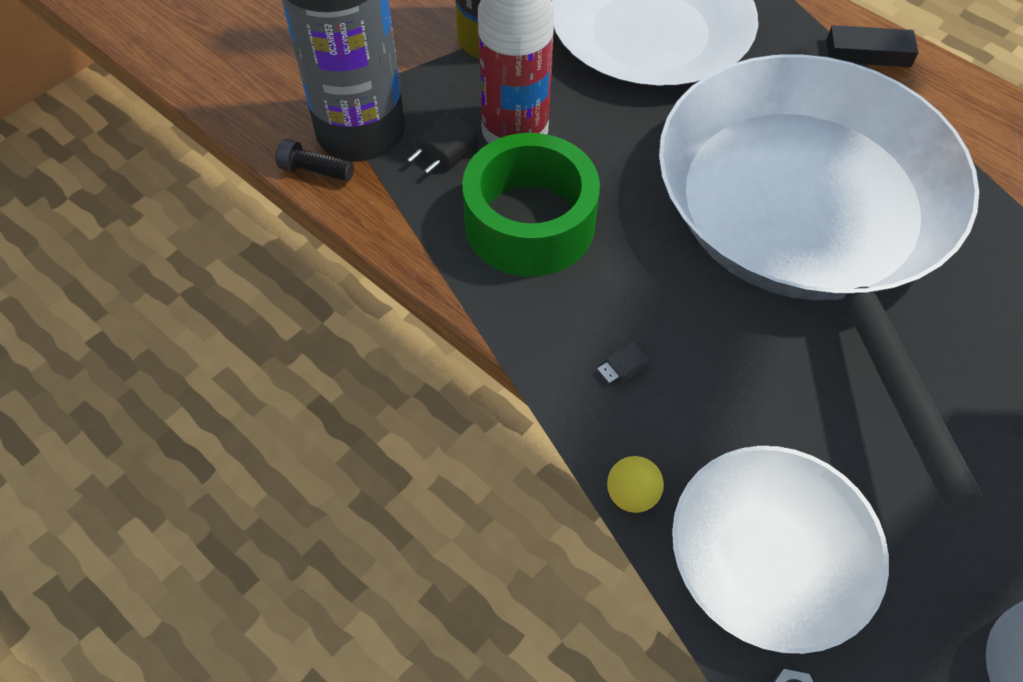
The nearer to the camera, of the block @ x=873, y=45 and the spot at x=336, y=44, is the spot at x=336, y=44.
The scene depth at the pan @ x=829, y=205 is 73.8 cm.
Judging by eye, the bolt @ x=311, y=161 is 74.4 cm from the camera.
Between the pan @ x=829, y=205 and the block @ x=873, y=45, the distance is 18.3 cm.
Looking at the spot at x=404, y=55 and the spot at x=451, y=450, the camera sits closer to the spot at x=404, y=55.
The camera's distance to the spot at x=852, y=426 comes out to 64.1 cm.
